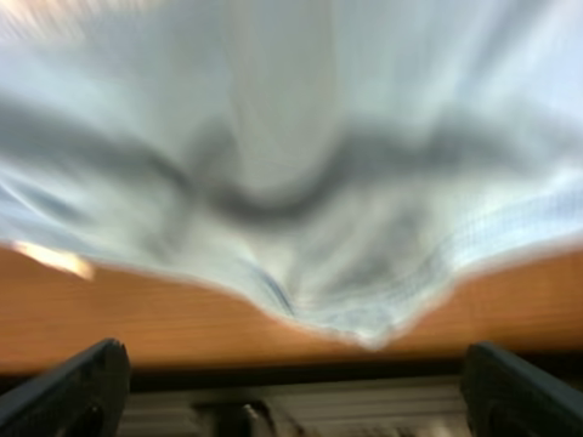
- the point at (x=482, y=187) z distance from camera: 160 mm
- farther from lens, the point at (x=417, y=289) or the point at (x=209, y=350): The point at (x=209, y=350)
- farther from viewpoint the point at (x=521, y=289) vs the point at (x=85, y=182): The point at (x=521, y=289)
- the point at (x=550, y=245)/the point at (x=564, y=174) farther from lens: The point at (x=550, y=245)
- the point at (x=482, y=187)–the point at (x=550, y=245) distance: 54 mm
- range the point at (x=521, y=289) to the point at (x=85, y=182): 212 mm
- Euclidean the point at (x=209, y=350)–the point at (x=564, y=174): 202 mm
